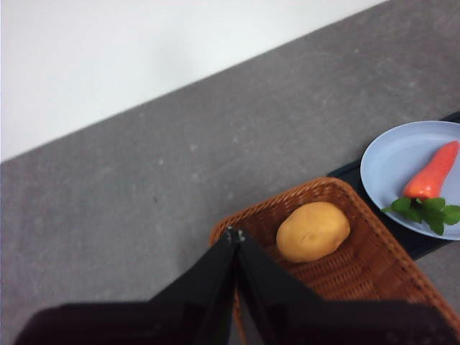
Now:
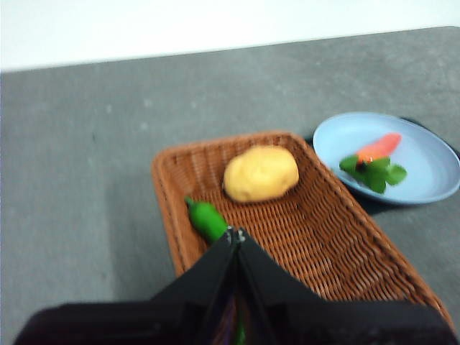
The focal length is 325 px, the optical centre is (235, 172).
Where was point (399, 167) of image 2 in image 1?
[455, 206]
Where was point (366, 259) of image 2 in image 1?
hidden
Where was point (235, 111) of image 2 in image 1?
[276, 139]
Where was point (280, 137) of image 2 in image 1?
[325, 186]
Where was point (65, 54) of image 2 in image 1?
[109, 107]
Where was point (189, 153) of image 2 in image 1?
[242, 217]
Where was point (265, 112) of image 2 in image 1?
[307, 134]
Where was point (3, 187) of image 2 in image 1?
[94, 267]
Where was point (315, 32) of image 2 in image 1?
[349, 9]
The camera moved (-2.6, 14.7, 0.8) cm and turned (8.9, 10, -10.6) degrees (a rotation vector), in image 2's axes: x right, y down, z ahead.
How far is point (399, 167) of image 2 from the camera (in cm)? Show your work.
In image 1: (455, 206)
Lens distortion: small
With the camera's turn undone = (455, 206) rotated by (-8.9, -10, 10.6) degrees = (373, 286)
Shift in y = 286 - 167 = 119 px
Pixels from centre = 286 - 172 = 114 px
Depth = (focal length × move down - pixels from centre × move ahead) / shift = (325 × 14.7 - 114 × 0.8) / 119 = (4777.5 - 91.2) / 119 = 4686.3 / 119 = 39.4 cm
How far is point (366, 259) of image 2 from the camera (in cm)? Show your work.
In image 1: hidden, so can't triangulate
Depth ≈ 31.6 cm
